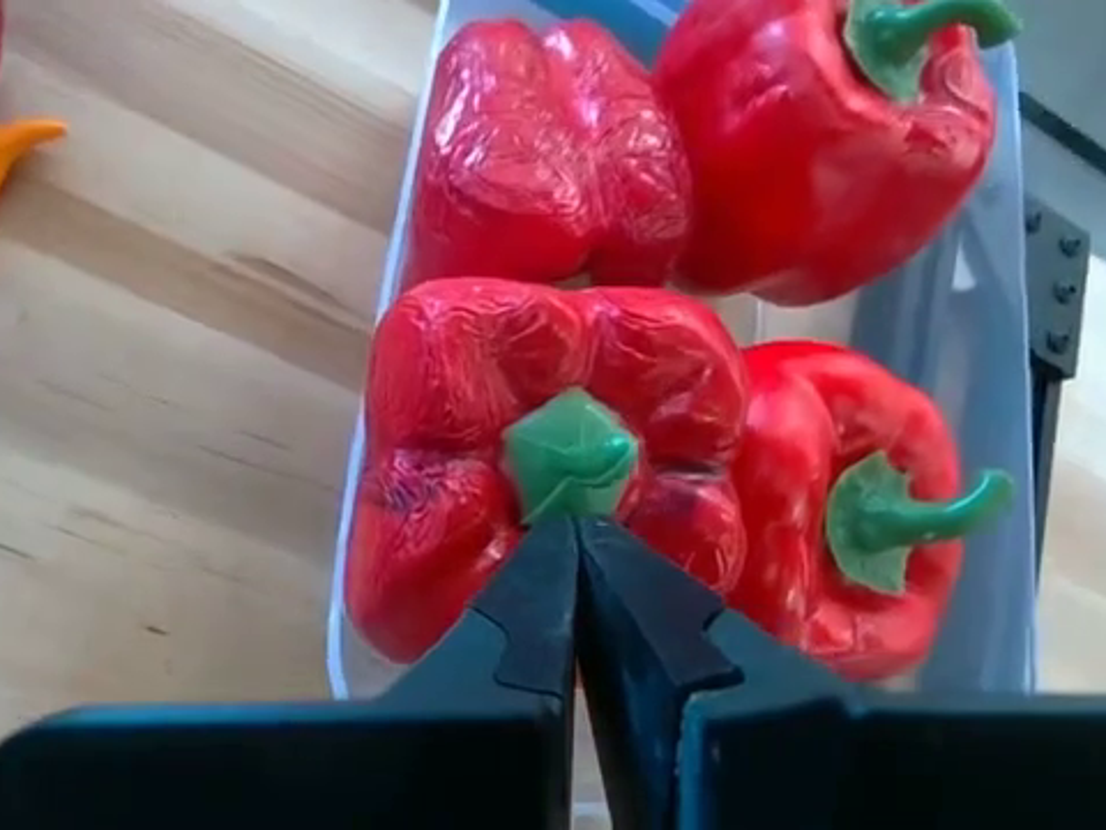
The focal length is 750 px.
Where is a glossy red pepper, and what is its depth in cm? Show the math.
Location: (558, 395)
Endpoints: (364, 469), (728, 474)
Size in the image = √((728 − 364)² + (474 − 469)²) = 364 px
Physical size ≈ 6.1 cm
Distance = focal length × physical size / size in the image = 750 × 6.1 / 364 = 12.6 cm
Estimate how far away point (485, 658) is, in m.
0.064
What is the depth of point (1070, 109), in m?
1.765
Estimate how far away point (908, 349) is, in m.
0.244
